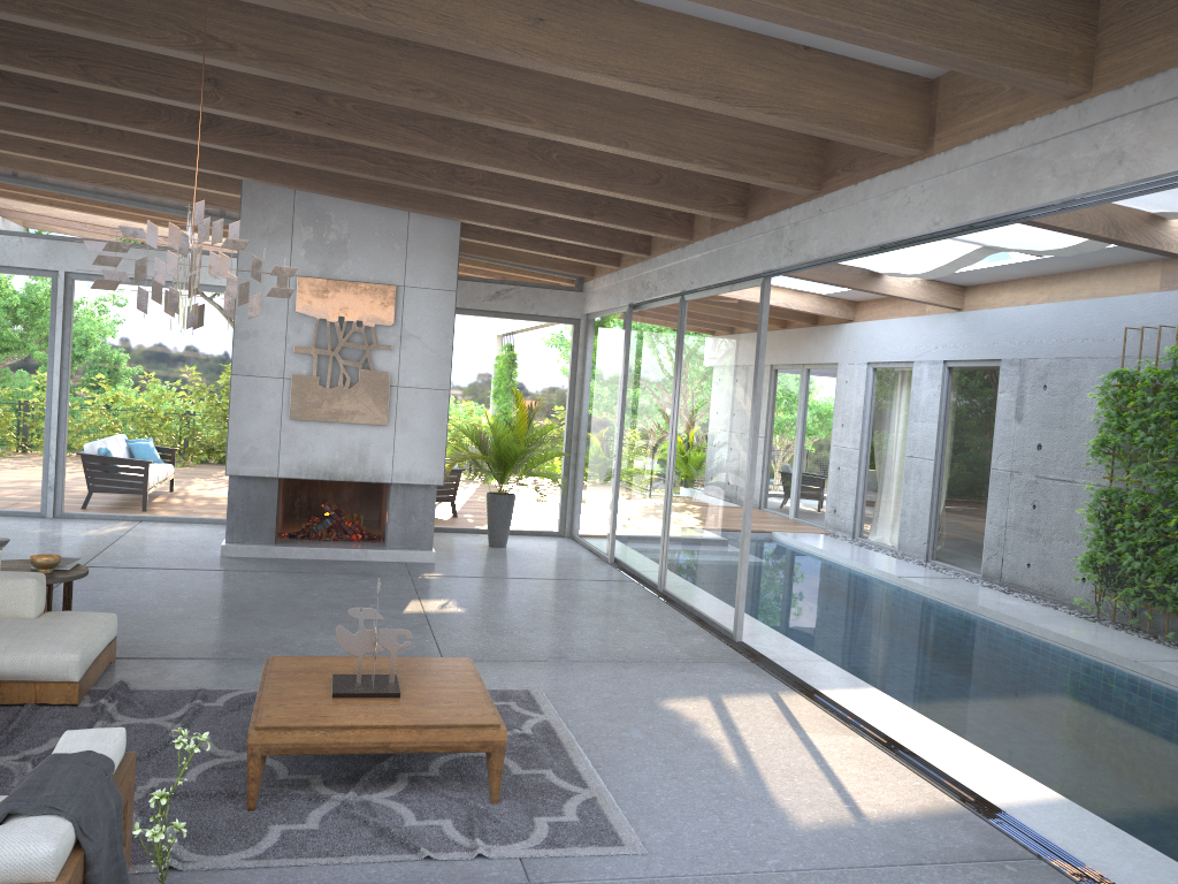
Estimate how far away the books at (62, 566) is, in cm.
650.6
